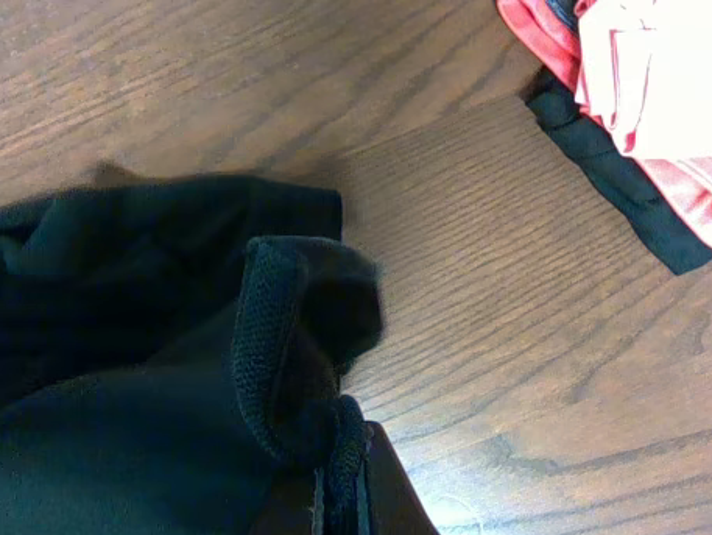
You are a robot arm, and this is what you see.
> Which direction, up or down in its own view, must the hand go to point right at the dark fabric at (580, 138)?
Up
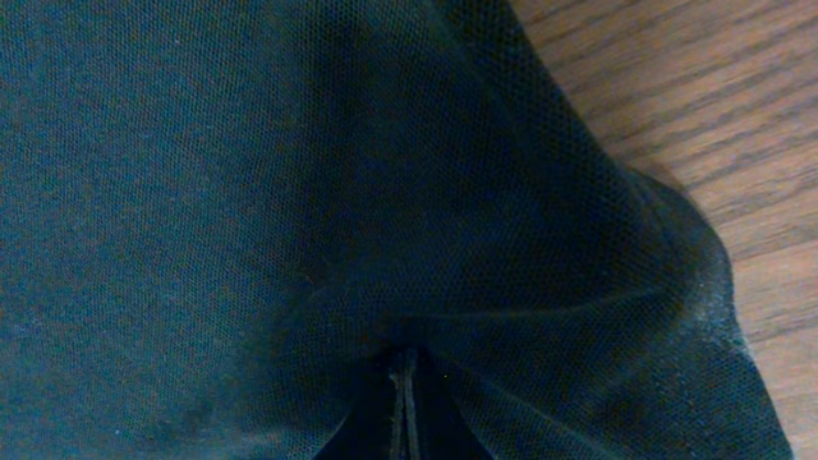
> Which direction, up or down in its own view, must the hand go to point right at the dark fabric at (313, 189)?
Up
